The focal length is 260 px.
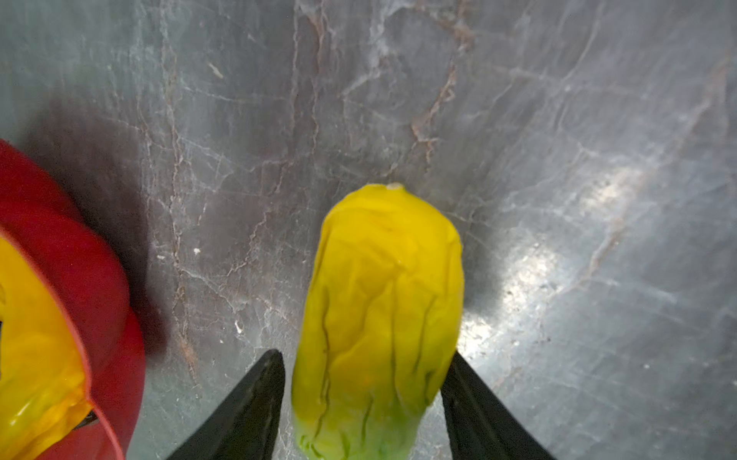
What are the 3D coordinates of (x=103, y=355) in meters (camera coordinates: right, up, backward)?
(-0.122, -0.060, -0.122)

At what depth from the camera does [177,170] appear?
128 millimetres

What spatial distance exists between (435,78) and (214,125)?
0.312ft

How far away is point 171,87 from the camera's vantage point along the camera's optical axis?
11.5cm

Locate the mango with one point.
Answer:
(383, 311)

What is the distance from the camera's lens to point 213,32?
10.2cm

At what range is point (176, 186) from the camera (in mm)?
132

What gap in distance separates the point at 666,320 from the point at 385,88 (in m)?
0.12

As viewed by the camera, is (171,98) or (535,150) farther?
(171,98)

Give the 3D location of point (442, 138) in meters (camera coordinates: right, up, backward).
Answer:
(0.027, 0.026, -0.089)

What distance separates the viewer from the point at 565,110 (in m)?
0.08

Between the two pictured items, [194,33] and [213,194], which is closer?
[194,33]

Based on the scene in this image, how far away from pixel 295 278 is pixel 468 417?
0.09m

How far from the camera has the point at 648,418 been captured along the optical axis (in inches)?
3.79

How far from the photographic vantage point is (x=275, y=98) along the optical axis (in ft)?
0.34

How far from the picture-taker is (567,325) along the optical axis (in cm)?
9.5

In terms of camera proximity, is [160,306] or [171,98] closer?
[171,98]
